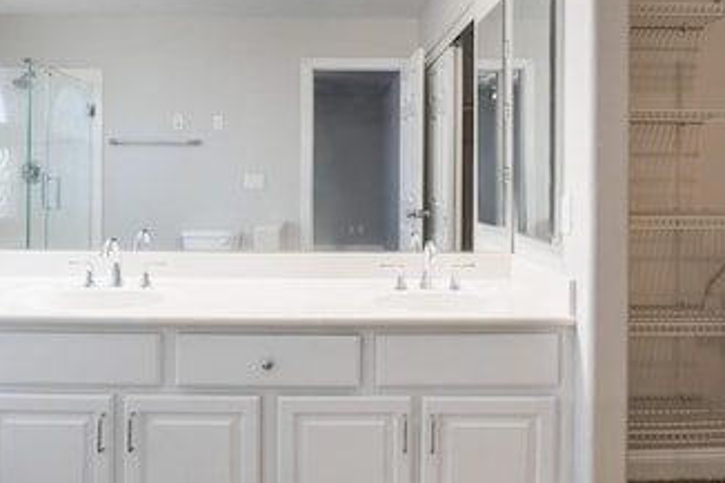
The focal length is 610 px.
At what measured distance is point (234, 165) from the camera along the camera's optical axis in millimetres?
2310

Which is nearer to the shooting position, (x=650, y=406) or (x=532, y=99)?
(x=532, y=99)

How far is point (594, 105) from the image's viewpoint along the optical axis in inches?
66.5

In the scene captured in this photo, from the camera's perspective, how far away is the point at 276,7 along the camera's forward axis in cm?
226

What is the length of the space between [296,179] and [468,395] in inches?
39.4

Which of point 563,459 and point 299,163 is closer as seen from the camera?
point 563,459

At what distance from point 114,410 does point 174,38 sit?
1335 mm

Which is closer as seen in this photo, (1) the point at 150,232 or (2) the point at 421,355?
(2) the point at 421,355

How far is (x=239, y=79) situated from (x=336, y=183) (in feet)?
1.82

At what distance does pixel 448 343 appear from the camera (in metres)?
1.85

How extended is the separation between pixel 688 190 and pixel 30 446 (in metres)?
2.46

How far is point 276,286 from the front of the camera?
2.28 meters

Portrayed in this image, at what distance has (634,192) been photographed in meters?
2.43

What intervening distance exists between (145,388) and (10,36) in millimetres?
1440

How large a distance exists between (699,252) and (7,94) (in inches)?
108

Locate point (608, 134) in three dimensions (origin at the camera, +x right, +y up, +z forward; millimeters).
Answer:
(677, 304, 1702)

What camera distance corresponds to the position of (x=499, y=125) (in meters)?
2.29

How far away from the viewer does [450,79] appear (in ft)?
7.60

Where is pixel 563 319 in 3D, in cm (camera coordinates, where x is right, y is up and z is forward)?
(58, -22, 185)

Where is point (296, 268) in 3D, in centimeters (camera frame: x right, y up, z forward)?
(-26, -9, 237)

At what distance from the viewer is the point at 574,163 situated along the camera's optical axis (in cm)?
181
